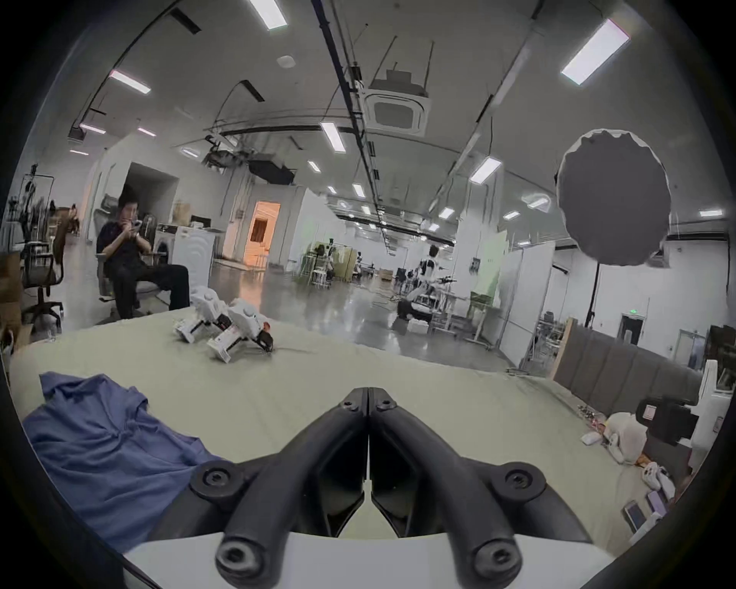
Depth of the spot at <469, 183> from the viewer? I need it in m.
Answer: 5.4 m.
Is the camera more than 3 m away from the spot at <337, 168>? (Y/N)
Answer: Y.
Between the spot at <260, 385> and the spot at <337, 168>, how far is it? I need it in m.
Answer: 7.7 m.
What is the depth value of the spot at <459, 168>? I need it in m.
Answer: 5.0 m.
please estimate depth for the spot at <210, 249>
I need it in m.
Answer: 2.0 m.
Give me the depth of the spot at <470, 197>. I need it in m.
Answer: 5.4 m.
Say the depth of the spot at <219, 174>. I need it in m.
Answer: 5.4 m.
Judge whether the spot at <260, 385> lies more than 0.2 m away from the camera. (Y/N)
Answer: Y.
